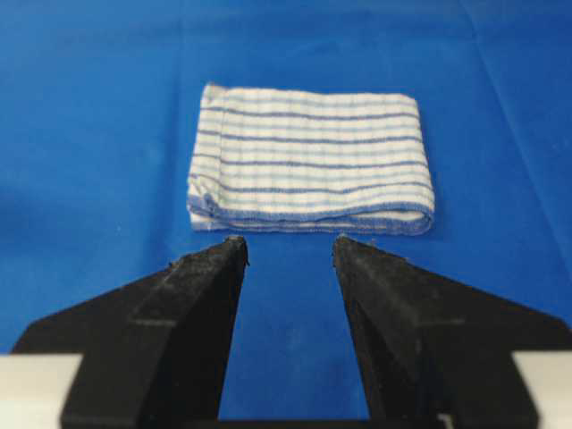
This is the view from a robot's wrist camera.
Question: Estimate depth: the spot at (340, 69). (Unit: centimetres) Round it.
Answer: About 53cm

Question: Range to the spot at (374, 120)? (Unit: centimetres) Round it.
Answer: About 48cm

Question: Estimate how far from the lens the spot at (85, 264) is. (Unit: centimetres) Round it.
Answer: About 40cm

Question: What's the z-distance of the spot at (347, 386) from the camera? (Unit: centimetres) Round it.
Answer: About 35cm

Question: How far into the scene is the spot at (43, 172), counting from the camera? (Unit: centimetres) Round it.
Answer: About 46cm

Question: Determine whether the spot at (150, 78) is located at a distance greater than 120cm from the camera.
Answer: No

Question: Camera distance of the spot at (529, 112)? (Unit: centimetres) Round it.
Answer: About 50cm

